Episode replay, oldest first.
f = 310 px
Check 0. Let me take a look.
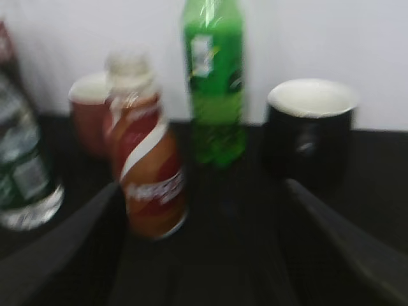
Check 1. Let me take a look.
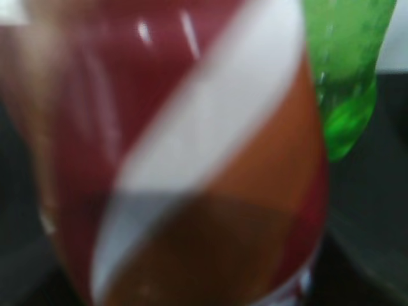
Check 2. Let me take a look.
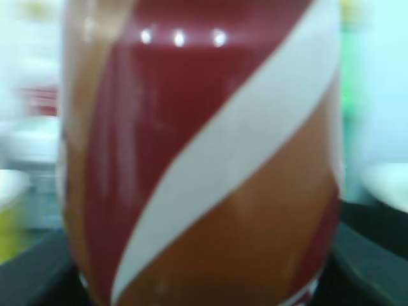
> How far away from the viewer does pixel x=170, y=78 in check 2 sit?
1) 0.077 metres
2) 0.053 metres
2
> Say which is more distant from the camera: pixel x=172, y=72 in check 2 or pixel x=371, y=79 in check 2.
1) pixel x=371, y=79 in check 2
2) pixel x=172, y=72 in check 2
1
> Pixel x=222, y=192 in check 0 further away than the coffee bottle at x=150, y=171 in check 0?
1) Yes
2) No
1
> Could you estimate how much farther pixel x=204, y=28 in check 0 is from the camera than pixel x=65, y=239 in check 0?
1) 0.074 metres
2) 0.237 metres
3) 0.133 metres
2
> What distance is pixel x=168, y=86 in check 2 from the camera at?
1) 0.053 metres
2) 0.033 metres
1
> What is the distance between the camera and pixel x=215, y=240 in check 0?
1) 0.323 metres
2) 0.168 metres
1
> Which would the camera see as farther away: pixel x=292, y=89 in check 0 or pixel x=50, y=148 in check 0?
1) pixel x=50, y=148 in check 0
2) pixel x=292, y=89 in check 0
1
